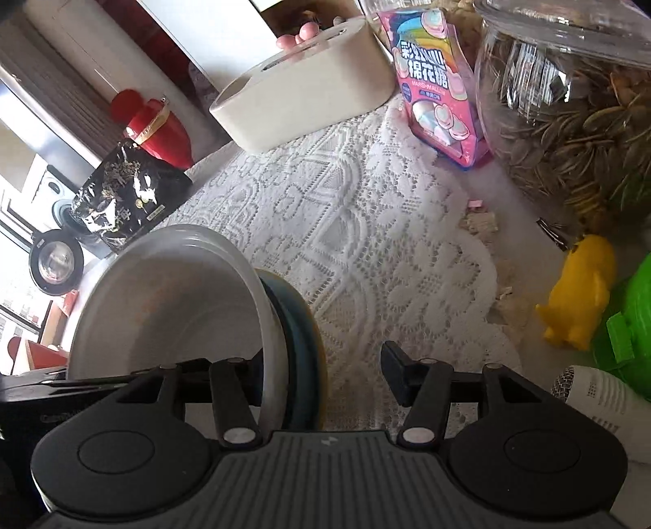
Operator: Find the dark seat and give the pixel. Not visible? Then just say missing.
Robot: missing
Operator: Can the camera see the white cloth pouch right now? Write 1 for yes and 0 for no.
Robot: 0
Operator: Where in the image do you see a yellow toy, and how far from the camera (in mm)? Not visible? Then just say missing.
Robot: [578, 297], 118 millimeters
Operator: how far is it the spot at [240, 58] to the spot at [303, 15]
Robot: 409 millimeters
